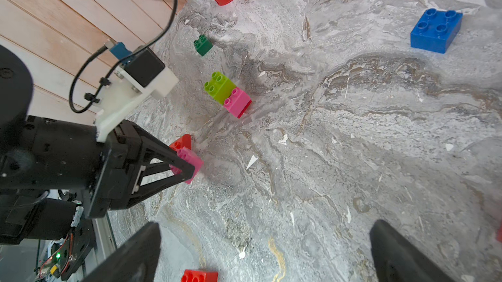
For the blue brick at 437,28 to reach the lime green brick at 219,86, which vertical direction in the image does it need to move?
down
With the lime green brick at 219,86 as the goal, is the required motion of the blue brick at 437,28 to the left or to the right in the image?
left
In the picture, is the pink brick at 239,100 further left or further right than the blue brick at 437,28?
left
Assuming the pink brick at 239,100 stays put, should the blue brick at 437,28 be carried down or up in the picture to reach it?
down
